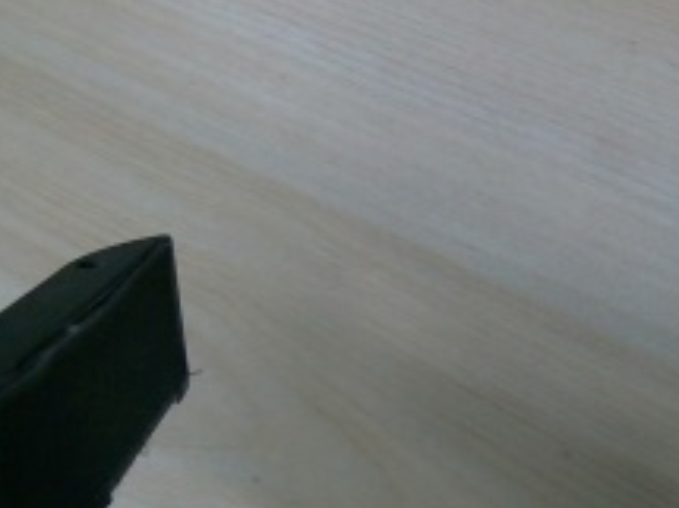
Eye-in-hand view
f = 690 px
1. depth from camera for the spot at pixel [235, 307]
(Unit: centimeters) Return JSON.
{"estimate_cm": 14.9}
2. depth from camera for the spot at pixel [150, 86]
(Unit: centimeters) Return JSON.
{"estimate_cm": 16.9}
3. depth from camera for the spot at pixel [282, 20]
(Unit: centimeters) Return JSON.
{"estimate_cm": 16.6}
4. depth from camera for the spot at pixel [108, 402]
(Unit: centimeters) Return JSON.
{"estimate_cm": 7.8}
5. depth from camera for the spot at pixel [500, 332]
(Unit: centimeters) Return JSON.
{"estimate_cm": 13.5}
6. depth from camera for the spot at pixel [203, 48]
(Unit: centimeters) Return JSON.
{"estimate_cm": 16.8}
